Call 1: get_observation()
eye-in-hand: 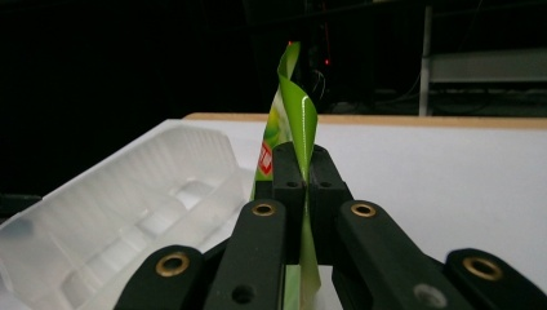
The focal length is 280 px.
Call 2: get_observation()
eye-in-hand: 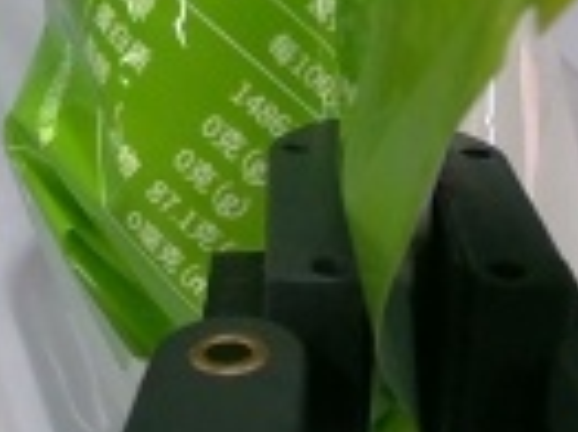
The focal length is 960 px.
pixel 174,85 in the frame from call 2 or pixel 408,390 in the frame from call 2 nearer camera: pixel 408,390 in the frame from call 2
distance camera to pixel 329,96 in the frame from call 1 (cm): 207
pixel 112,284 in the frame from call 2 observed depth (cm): 14
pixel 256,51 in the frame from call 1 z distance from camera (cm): 148
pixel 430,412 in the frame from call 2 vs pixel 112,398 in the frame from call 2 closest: pixel 430,412 in the frame from call 2
